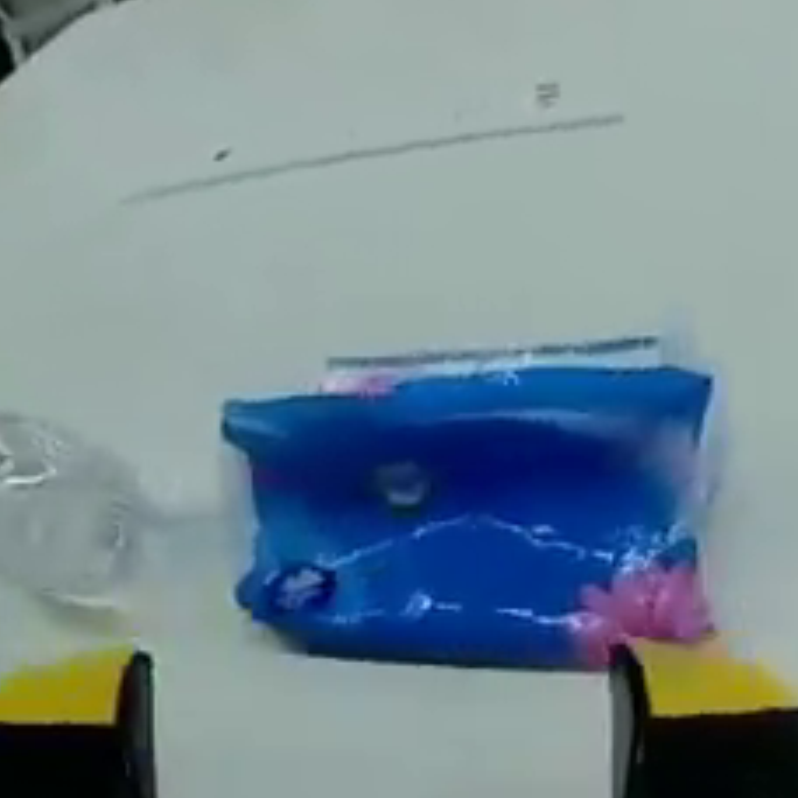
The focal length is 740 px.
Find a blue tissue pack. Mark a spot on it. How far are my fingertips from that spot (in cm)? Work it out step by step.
Where the fingertips would meet: at (438, 645), depth ≈ 12.8 cm
Blue tissue pack: at (439, 512), depth ≈ 19.4 cm
Forward = object depth - fingertip depth = 19.4 - 12.8 = 6.6 cm
Right of the fingertips ≈ 0.5 cm
Down from the fingertips ≈ -1.0 cm
Total distance = sqrt(forward^2 + right^2 + down^2) = sqrt(6.6^2 + 0.5^2 + (-1.0)^2) = 6.7 cm
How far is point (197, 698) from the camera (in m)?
0.192
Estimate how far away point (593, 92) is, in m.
0.369
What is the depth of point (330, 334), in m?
0.290
